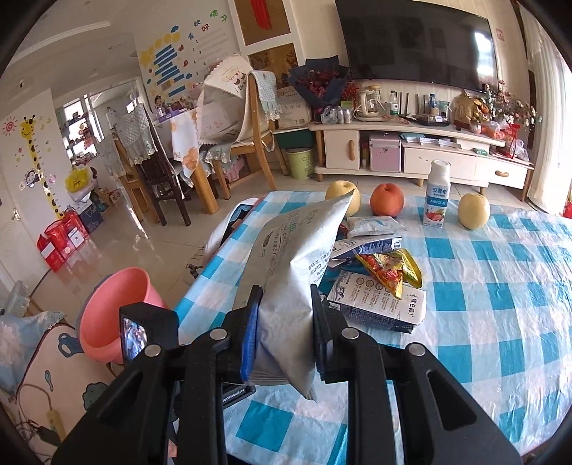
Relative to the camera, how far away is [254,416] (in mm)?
197

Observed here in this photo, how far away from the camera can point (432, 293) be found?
0.280 meters

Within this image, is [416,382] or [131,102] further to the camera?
[131,102]

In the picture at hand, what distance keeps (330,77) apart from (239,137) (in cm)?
77.3

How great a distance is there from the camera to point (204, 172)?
1.450 meters

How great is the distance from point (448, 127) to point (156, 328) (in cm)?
174.8

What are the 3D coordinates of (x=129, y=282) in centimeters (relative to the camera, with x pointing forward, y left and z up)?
(39.8, 35.7, -10.3)

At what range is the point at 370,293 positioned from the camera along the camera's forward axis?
0.277 metres

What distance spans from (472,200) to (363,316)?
34.0 centimetres

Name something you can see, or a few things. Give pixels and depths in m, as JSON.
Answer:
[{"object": "silver foil bag", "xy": [300, 243], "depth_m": 0.116}, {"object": "yellow-red wrapper", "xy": [390, 268], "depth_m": 0.263}, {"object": "upright yogurt bottle", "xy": [437, 193], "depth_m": 0.350}, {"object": "apple", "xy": [387, 200], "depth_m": 0.417}]

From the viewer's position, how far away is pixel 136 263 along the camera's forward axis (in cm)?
132.5

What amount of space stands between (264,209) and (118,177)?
1.868 m

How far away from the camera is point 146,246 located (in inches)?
57.97

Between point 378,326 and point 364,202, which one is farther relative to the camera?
point 364,202

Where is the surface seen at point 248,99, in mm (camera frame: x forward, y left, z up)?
(1186, 248, 865)

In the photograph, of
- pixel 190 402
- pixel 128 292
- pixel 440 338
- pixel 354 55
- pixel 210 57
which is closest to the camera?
pixel 190 402

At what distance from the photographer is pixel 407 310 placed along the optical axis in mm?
242

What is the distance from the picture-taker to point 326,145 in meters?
1.431
